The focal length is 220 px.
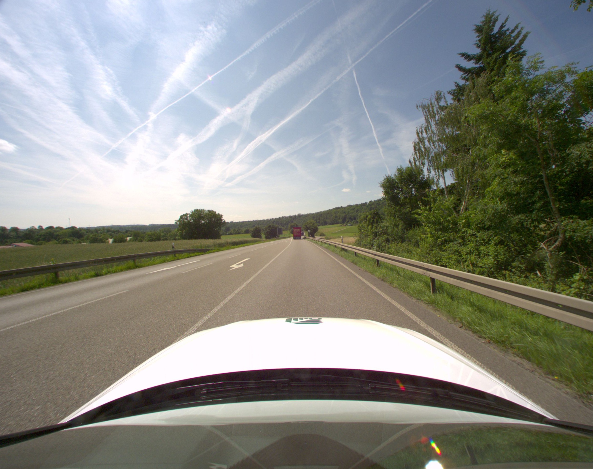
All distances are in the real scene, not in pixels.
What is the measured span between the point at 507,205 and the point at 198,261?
51.4 ft

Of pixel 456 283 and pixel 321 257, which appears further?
pixel 321 257

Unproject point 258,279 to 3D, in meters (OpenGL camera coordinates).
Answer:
(-1.45, -1.58, -7.73)

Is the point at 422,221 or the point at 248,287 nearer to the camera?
the point at 248,287

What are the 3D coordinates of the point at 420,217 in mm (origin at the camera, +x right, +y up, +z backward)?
(6393, 799, -11815)

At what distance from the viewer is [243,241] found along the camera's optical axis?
1670 inches

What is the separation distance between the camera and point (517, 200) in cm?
722

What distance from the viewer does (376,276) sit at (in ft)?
25.4

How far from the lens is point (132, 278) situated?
8999 millimetres

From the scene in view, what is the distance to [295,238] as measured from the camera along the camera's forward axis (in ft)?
224

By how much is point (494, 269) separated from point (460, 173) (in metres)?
7.28

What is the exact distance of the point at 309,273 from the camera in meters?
8.52

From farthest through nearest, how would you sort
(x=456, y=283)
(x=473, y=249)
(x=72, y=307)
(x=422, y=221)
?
1. (x=422, y=221)
2. (x=473, y=249)
3. (x=72, y=307)
4. (x=456, y=283)

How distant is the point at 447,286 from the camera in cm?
555

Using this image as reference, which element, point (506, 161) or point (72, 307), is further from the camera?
point (506, 161)

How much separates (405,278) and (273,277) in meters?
4.37

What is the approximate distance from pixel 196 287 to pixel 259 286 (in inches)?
76.3

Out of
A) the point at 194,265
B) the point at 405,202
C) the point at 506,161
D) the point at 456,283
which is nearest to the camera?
the point at 456,283

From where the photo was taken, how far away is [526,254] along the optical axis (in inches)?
343

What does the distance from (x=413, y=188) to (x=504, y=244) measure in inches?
730

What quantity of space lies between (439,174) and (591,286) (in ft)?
32.9

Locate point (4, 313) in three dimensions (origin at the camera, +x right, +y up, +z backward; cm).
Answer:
(-671, -179, -502)

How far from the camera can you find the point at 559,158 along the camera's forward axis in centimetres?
636
